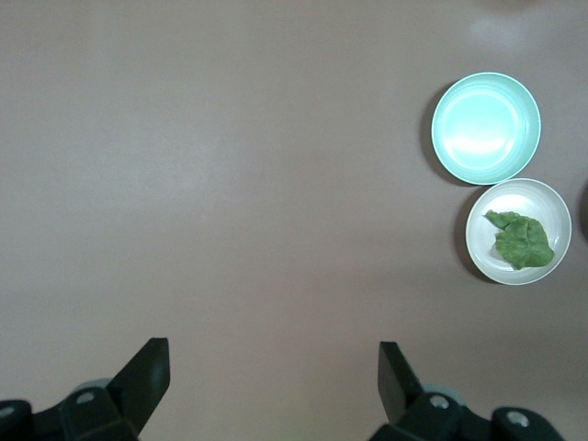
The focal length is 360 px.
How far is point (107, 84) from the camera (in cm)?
64.0
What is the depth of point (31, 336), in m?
0.68
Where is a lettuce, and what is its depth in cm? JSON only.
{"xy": [522, 240], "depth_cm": 65.7}
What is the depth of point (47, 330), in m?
0.68
